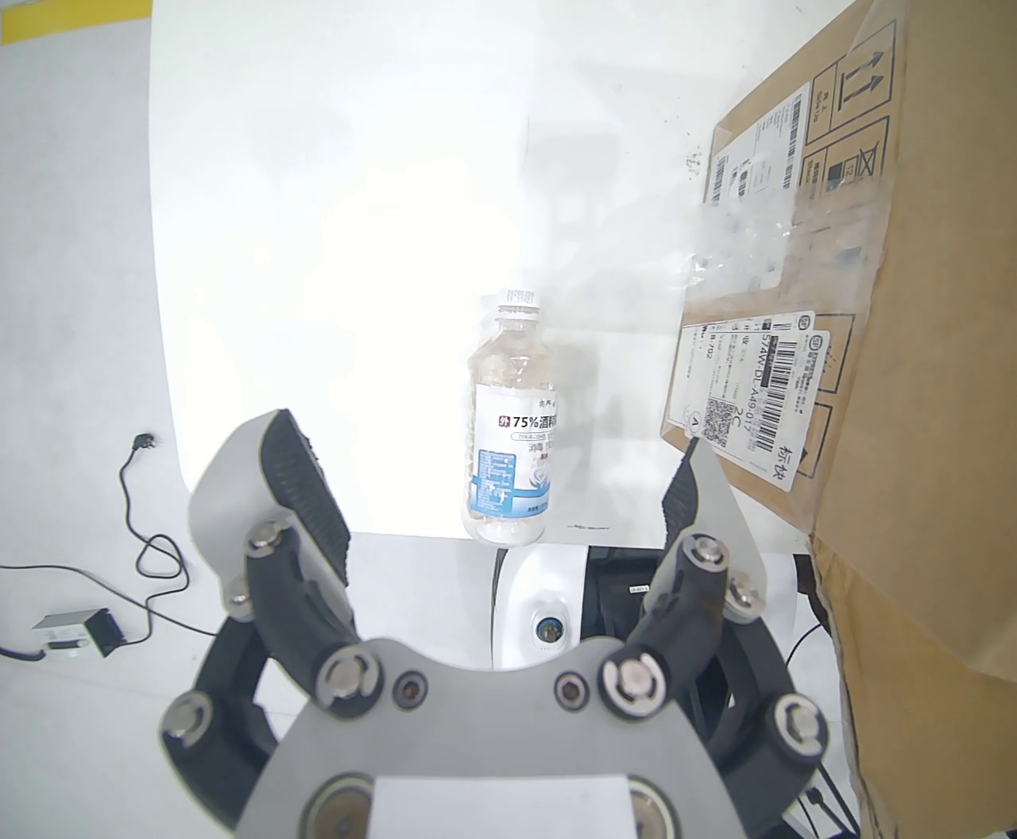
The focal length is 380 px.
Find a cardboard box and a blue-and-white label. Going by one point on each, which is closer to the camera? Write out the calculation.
Cardboard box: pixel (863, 202), depth ≈ 13.3 cm
Blue-and-white label: pixel (513, 427), depth ≈ 25.0 cm
Depths: 13.3 < 25.0
Answer: cardboard box
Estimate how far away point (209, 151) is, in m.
0.261
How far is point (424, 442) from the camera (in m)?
0.318
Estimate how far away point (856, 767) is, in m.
0.128
